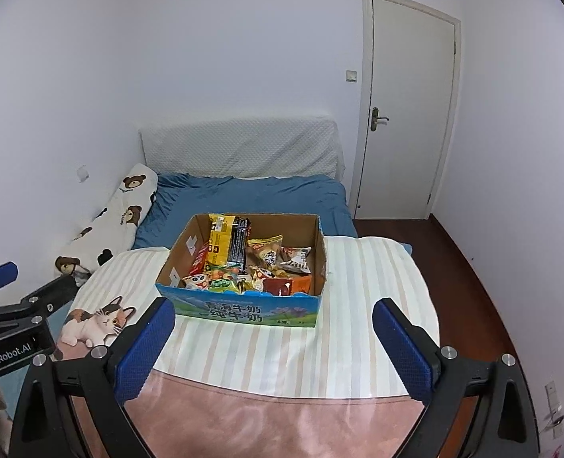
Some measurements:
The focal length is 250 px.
Question: How much distance separates the camera from the spot at (363, 49)? Answer in a sentence.
Answer: The spot at (363, 49) sits 3.9 ft from the camera.

Question: Identify whichever of the spot at (352, 172) and the spot at (344, 78) lies farther from the camera. Answer in a sentence.
Answer: Of the spot at (352, 172) and the spot at (344, 78), the one farther from the camera is the spot at (352, 172).

Question: Answer this for the image: the spot at (399, 348) closer to the camera than the spot at (99, 231)?
Answer: yes

Question: Check whether the distance from the camera to the spot at (469, 134) exceeds 3 ft.
Answer: yes

Question: From where this photo was taken, how far away is the spot at (319, 36)? Answer in a sentence.
Answer: From the lens, the spot at (319, 36) is about 3.8 ft away.

Question: How far off is the spot at (399, 348) from the spot at (469, 134)? Answer in a sentence.
Answer: In the real scene, the spot at (469, 134) and the spot at (399, 348) are separated by 6.1 ft, point to point.

Question: Compute the norm of the vector from the spot at (363, 49) to the spot at (319, 36). Answer in a sentence.
Answer: The actual distance between the spot at (363, 49) and the spot at (319, 36) is close to 1.0 ft.

